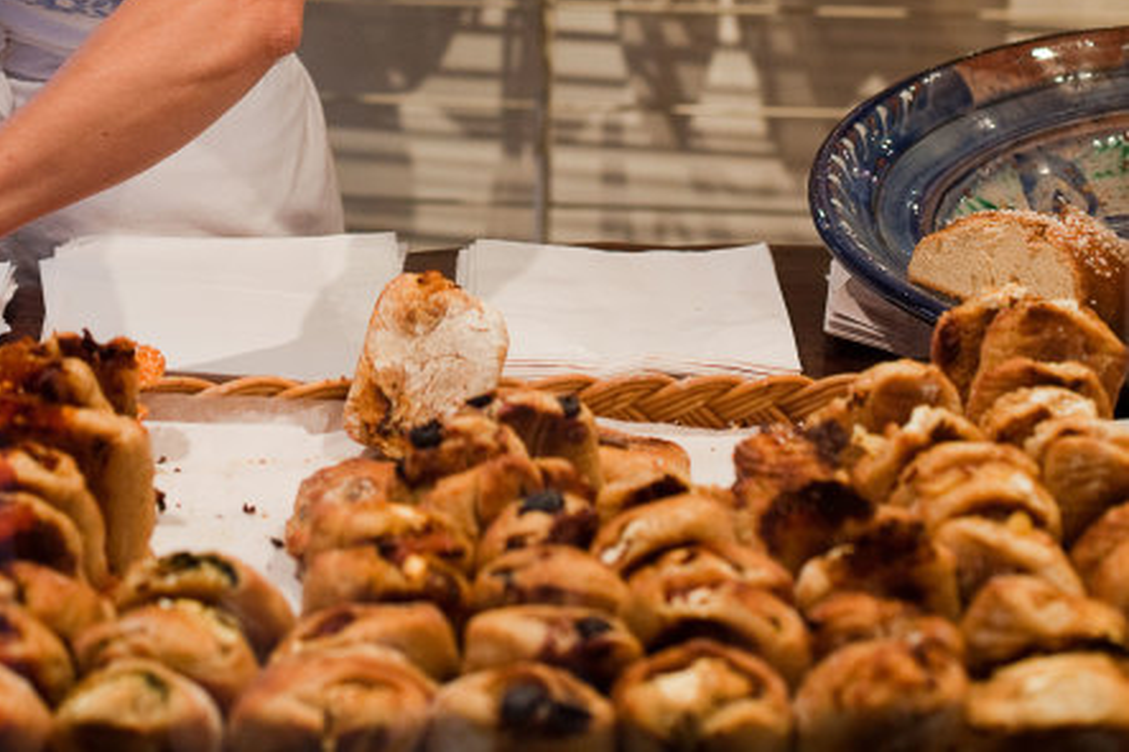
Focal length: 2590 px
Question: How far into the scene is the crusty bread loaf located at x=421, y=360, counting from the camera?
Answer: Approximately 1.303m.

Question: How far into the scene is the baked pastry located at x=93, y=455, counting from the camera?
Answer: Approximately 1.122m.

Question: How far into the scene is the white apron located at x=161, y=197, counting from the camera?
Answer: Approximately 1.860m.

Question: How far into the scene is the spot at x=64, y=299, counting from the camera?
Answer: Approximately 1.626m.

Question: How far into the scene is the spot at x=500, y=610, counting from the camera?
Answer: Approximately 1.008m.

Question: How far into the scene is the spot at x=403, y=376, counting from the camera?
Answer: Approximately 1.311m.

